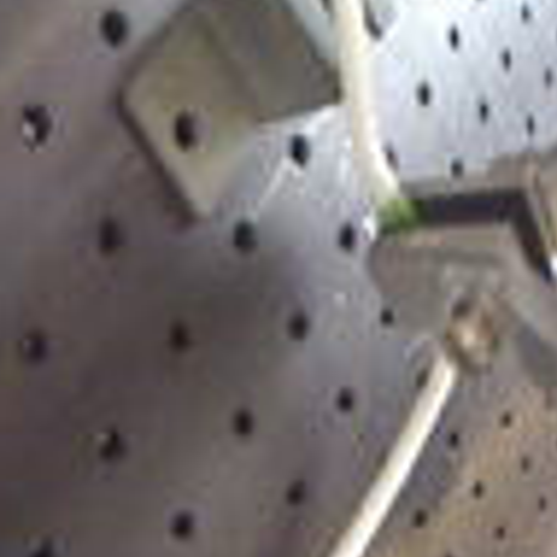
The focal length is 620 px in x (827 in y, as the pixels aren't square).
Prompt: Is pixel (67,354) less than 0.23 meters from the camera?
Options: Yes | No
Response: Yes

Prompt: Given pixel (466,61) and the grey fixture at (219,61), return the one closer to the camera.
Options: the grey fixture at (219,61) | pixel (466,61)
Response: the grey fixture at (219,61)

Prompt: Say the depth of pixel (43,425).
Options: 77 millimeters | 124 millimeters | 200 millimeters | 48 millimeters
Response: 124 millimeters

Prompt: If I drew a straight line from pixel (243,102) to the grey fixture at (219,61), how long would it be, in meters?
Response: 0.010 meters

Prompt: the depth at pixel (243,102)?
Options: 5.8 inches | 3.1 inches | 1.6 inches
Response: 5.8 inches

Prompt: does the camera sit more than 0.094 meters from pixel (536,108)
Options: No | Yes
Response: Yes

